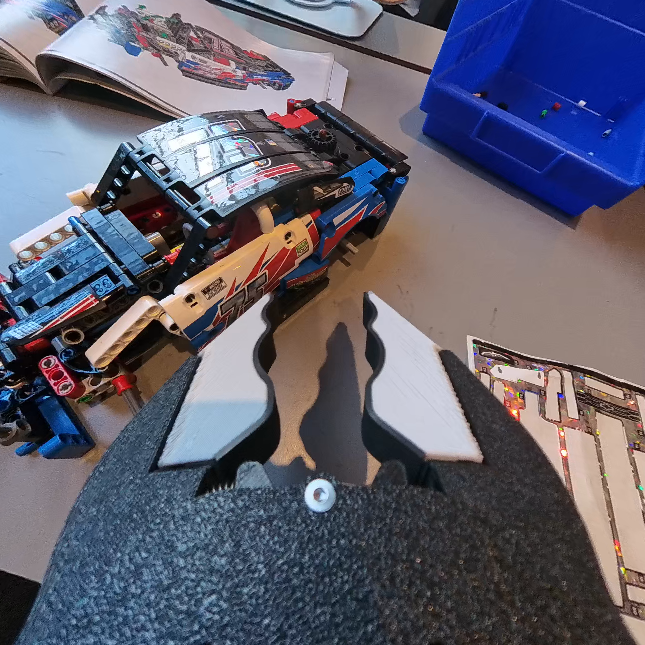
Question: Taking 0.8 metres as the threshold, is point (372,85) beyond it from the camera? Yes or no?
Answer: no

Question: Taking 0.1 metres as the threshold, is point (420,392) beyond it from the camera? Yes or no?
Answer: no

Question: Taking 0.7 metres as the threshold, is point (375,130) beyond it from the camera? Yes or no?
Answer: no

